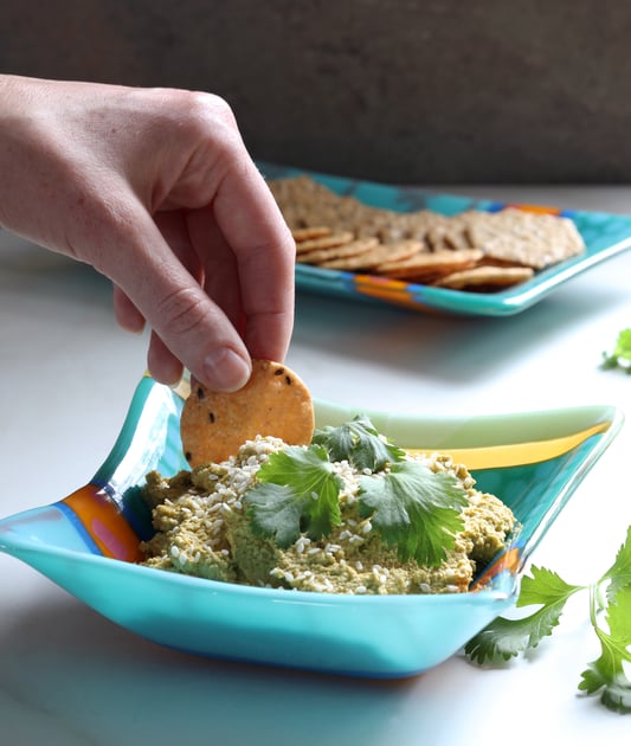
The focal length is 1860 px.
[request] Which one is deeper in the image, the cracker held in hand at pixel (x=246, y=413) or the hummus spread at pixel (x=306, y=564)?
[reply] The cracker held in hand, by depth.
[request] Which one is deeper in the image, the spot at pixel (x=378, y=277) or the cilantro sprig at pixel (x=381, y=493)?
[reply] The spot at pixel (x=378, y=277), by depth.
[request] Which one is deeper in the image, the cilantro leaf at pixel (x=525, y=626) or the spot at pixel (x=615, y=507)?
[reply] The spot at pixel (x=615, y=507), by depth.
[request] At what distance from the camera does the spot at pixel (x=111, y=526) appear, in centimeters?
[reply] It's 61.8 cm away.
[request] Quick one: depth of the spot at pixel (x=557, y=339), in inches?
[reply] Roughly 35.6 in.
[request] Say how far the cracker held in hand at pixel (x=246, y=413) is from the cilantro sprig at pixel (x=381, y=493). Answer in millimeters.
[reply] About 87 mm.
